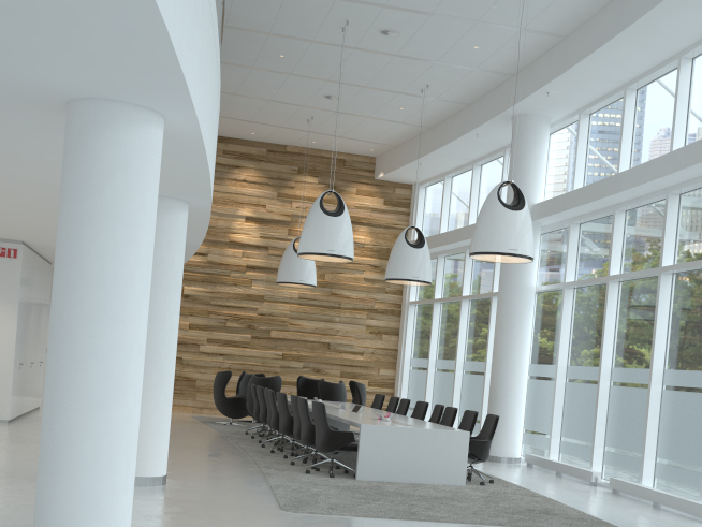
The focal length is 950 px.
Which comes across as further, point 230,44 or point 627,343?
point 230,44

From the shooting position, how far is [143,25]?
16.4 ft

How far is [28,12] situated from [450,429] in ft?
28.8

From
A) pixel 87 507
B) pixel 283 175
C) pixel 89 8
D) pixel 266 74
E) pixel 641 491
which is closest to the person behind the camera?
pixel 89 8

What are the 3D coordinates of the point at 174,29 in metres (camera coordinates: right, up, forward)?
(-0.94, 1.24, 5.29)

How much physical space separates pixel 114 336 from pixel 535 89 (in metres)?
11.0

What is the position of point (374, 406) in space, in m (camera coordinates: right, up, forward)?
(0.45, -2.80, 18.57)

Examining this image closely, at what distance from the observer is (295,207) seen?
23674 mm

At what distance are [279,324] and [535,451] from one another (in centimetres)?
842

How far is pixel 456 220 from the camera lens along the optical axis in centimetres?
2203

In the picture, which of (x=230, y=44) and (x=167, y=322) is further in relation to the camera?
(x=230, y=44)

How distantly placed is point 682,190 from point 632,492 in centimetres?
412

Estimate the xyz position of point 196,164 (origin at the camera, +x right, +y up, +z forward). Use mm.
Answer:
(-1336, 845, 8456)

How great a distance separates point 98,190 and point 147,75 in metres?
0.97

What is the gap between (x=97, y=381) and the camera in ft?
20.8

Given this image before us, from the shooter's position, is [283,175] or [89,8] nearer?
[89,8]

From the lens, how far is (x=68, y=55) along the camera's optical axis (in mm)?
5636

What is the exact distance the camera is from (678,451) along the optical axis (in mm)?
12260

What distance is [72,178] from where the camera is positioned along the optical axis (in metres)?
6.52

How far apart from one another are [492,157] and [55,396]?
1510 cm

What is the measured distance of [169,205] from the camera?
33.9ft

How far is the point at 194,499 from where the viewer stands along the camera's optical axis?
9377mm

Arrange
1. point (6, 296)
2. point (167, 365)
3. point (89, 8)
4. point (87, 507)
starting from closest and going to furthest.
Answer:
point (89, 8) < point (87, 507) < point (167, 365) < point (6, 296)
